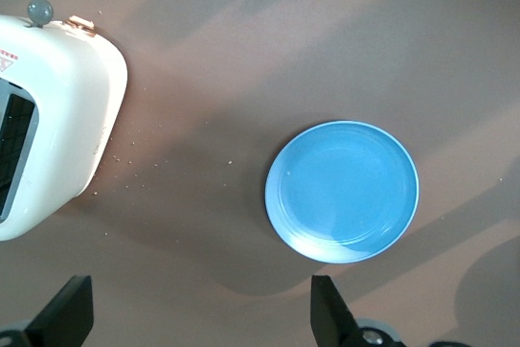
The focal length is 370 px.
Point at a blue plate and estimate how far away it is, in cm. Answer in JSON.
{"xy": [343, 182], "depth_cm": 50.5}
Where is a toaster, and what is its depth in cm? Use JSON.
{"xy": [52, 77], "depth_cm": 33.2}
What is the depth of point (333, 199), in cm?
51.1
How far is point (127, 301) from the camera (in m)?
0.571
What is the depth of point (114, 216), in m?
0.538
